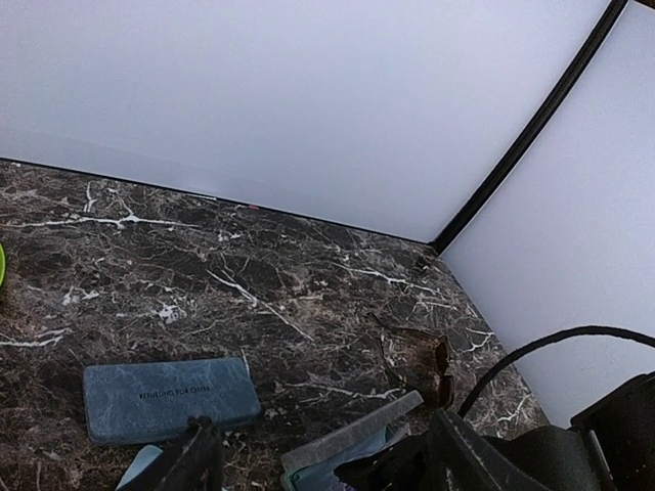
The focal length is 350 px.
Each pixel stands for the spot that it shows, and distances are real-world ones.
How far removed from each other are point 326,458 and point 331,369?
0.513ft

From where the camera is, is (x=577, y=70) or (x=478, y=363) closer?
(x=478, y=363)

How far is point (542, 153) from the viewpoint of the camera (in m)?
0.762

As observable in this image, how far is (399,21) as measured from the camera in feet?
1.604

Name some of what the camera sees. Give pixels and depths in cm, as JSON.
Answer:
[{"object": "closed blue-grey case", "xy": [169, 396], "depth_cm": 26.7}, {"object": "dark brown sunglasses", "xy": [445, 390], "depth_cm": 47.0}]

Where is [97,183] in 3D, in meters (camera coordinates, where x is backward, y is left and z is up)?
(-0.453, 0.334, 0.095)

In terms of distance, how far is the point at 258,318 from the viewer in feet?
1.431

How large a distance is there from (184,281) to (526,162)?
2.814 feet

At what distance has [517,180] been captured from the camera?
0.823 meters

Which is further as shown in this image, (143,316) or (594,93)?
(594,93)

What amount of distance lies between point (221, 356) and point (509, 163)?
84.0cm

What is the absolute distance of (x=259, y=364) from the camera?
1.262 feet

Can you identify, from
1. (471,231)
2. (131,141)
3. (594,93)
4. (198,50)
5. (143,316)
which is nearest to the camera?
(143,316)

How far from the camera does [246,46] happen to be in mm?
443

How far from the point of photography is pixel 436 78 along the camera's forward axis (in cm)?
59.5

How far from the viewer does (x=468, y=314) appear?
0.744 meters

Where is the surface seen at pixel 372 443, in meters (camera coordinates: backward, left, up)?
(-0.344, -0.059, -0.217)

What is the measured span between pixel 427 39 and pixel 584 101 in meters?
0.503
